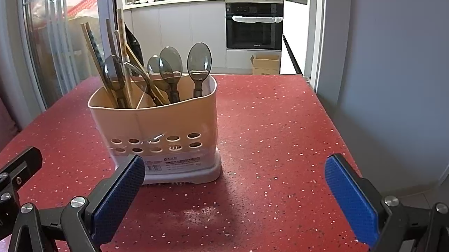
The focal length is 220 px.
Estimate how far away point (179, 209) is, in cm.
23.7
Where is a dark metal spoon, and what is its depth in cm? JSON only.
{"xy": [200, 59], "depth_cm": 27.8}
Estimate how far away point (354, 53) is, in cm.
48.4
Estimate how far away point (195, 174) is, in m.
0.269
